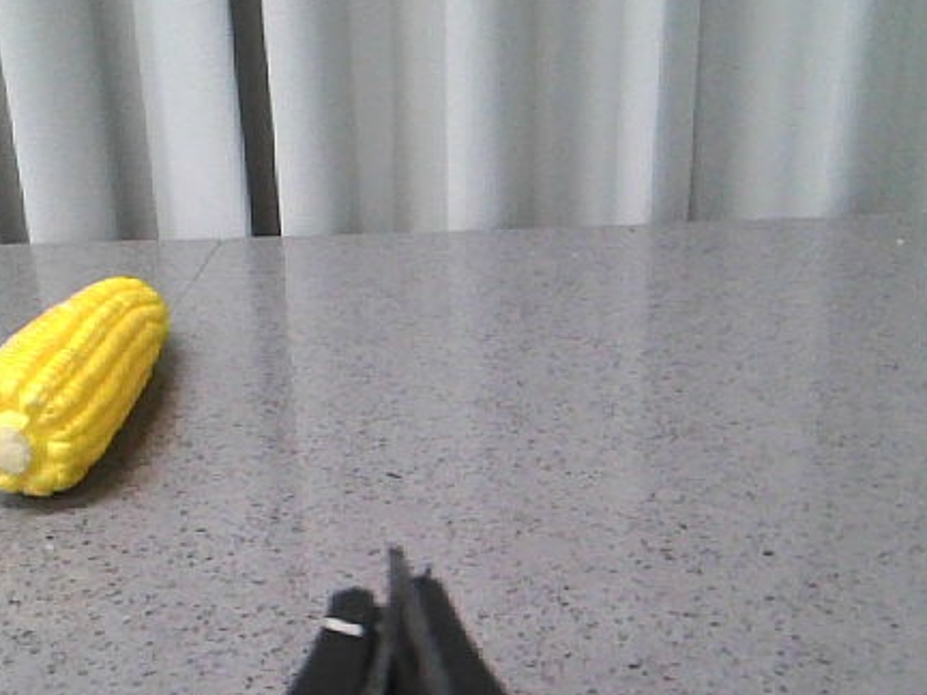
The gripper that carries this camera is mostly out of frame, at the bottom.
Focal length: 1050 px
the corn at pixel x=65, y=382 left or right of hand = Left.
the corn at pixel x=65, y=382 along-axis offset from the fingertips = 23.8 cm.
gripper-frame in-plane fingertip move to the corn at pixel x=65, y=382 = Left by 11.0 cm; down by 5.8 cm.
